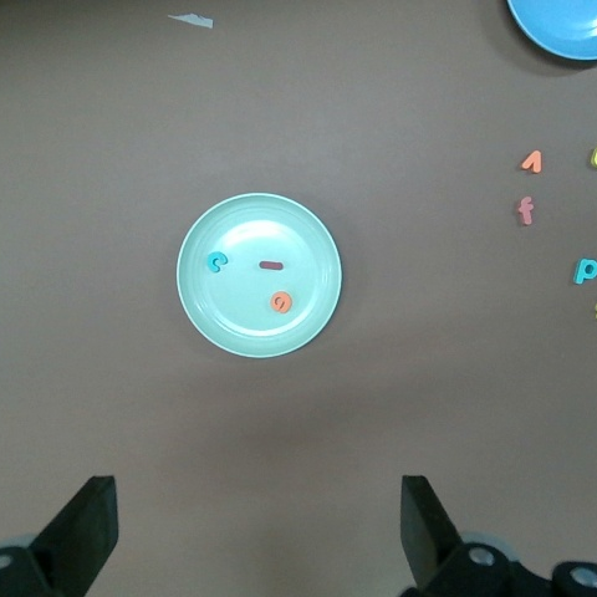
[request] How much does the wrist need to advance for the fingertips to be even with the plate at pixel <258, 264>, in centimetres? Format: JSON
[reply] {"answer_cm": 43.6}
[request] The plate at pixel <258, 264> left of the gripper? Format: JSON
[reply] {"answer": true}
